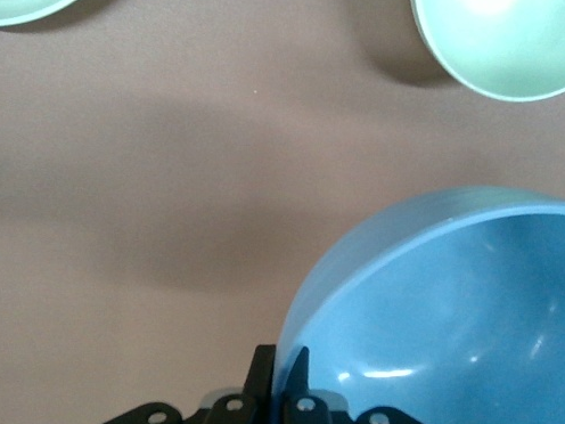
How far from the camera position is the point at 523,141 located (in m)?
0.31

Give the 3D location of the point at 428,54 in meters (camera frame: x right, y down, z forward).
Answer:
(0.096, -0.103, 0.284)

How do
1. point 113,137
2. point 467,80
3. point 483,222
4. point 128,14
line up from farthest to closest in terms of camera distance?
point 113,137, point 128,14, point 467,80, point 483,222

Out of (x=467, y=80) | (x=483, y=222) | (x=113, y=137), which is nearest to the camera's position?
(x=483, y=222)

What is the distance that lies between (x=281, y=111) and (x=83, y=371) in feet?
0.85

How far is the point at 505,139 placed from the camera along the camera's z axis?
0.31 meters

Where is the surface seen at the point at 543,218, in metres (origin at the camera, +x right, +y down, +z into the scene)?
(0.095, 0.002, 0.154)

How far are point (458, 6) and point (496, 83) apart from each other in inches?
2.13

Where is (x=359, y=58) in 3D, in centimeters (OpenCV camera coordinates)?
(5.0, -9.9, 28.3)

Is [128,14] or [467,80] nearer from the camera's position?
[467,80]

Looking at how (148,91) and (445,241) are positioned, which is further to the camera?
(148,91)

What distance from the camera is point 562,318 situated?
16.9 cm

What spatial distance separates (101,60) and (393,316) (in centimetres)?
22.7

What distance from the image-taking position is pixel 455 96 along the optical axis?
0.29 m

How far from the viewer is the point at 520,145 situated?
0.31 meters

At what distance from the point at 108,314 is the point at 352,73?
0.25 meters

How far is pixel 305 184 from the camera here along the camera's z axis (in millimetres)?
311

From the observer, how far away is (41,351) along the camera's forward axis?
0.35 m

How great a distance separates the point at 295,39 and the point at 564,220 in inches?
7.59

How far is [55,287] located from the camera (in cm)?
33.1

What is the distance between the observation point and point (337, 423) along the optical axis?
116 mm

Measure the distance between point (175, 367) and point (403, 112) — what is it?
0.878 feet

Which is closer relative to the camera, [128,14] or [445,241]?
[445,241]
